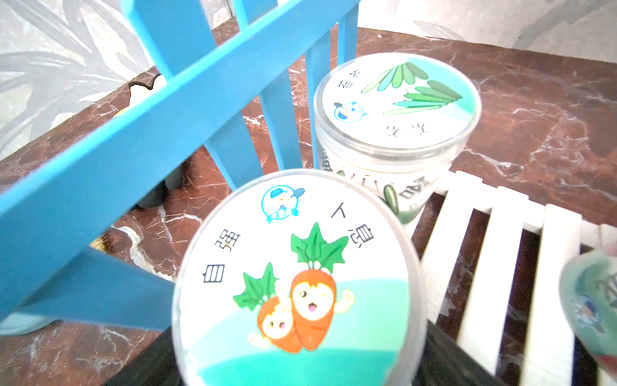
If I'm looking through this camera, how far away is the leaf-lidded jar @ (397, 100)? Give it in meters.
0.114m
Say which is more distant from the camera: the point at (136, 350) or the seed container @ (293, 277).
the point at (136, 350)
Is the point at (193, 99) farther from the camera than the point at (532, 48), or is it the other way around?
the point at (532, 48)
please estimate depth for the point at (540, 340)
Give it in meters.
0.122m
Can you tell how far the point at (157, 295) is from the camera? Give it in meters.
0.099m
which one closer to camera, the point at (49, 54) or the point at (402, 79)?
the point at (402, 79)
